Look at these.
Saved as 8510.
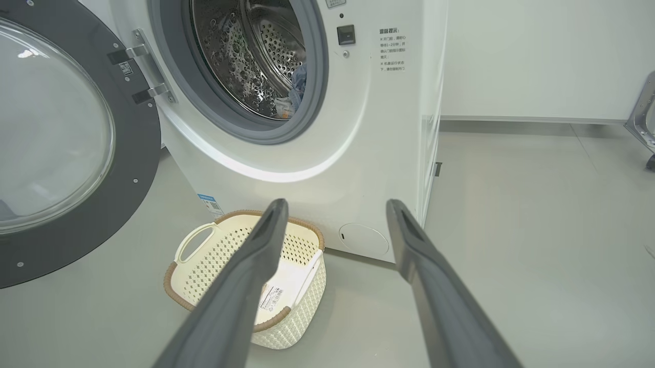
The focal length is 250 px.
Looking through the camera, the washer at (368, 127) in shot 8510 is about 35.1 cm away.
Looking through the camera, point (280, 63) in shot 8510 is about 69.9 cm away.
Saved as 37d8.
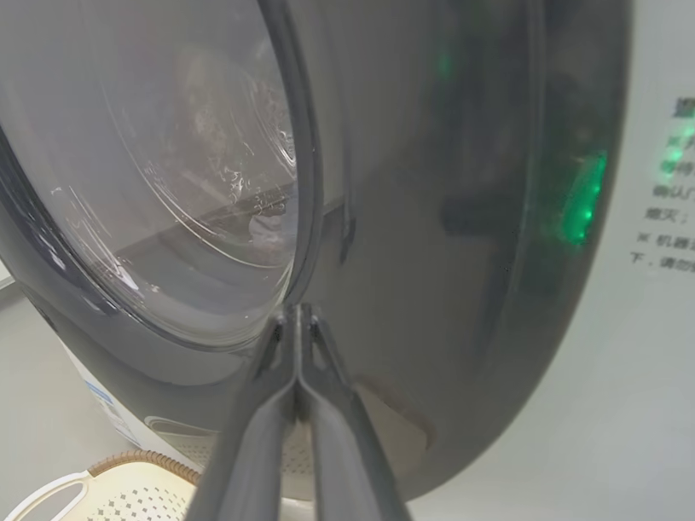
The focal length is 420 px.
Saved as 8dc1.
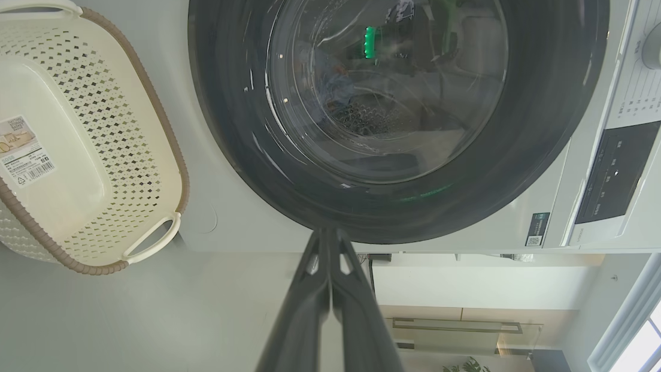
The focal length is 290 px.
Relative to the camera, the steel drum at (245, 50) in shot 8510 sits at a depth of 68.8 cm.
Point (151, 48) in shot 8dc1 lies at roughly 37.2 cm from the camera.
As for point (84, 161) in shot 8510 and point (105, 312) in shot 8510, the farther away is point (105, 312) in shot 8510.
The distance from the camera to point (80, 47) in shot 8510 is 36.2 cm.
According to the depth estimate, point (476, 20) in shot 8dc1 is 32.8 cm from the camera.
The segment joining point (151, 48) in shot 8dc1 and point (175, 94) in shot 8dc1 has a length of 6.0 cm.
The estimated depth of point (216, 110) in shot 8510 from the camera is 49.5 cm.
